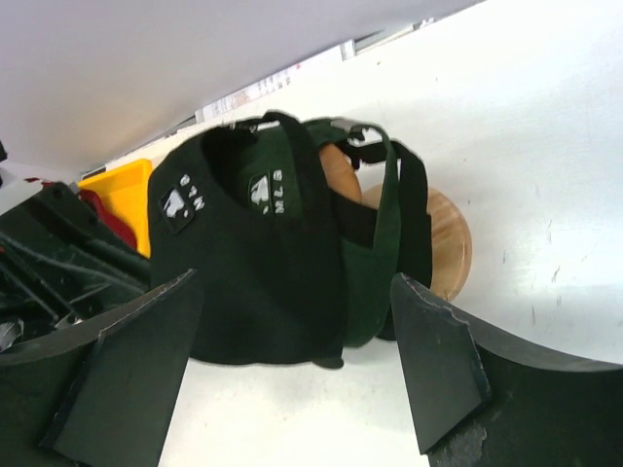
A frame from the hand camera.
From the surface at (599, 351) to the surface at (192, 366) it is 53.8 cm.
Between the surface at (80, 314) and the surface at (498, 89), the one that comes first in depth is the surface at (80, 314).
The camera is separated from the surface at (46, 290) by 29.0 cm.
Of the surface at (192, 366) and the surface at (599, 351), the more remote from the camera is the surface at (192, 366).
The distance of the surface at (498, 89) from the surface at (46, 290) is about 45.0 cm.
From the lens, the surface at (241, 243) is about 21.6 cm away.
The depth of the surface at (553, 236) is 34.6 cm.
